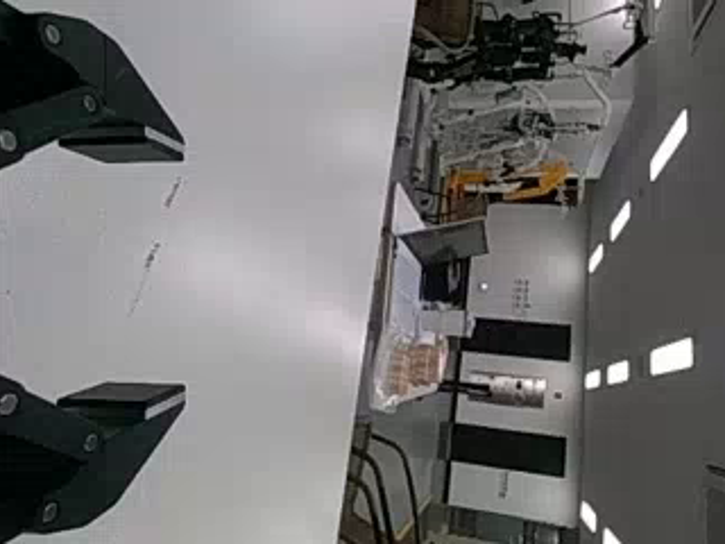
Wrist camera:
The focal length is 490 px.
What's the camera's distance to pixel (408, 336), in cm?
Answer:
Approximately 151 cm
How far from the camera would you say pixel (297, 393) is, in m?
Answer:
Approximately 0.51 m
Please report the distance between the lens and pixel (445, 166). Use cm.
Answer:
Approximately 608 cm
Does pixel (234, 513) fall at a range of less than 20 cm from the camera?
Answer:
No
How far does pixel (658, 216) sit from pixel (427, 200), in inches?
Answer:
Approximately 117 in
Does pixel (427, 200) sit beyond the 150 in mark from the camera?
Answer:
Yes
